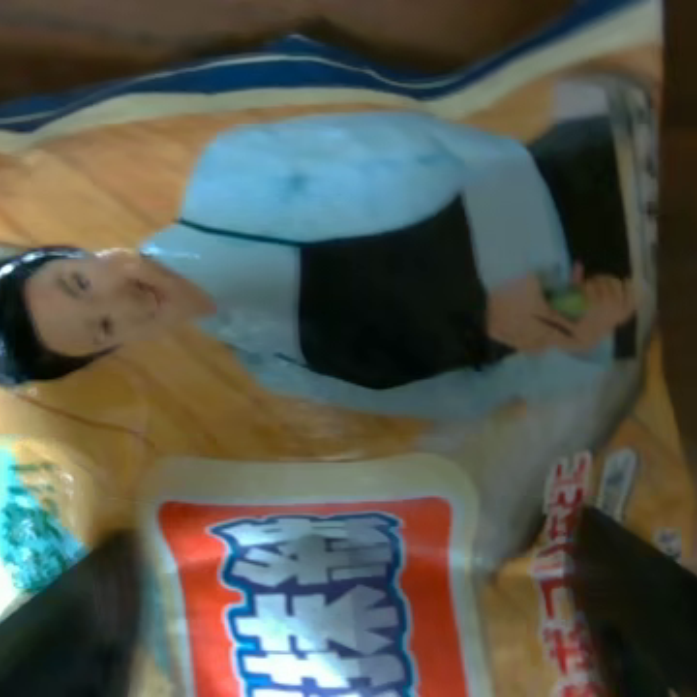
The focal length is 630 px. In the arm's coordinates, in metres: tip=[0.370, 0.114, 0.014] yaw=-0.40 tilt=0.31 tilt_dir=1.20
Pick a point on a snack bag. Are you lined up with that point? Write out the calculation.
Snack bag: pixel (217, 303)
Where the gripper would land: (333, 576)
Error right in the image ≈ -0.013 m
Error up in the image ≈ 0.042 m
Image right, in the arm's axes = (cos(yaw), sin(yaw)) = (cos(-0.40), sin(-0.40)) = (0.921, -0.389)
Image up, in the arm's axes = (-sin(yaw), cos(yaw)) = (0.389, 0.921)
Move = error right × image right + error up × image up = -0.013 × (0.921, -0.389) + 0.042 × (0.389, 0.921) = (0.004, 0.044) m
New position = tip + move = (0.370, 0.114) + (0.004, 0.044) = (0.374, 0.158) m
Length of the move = √(0.004² + 0.044²) = 0.044 m
Lined up (within 0.02 m)? 0.044 ≥ 0.02, so no
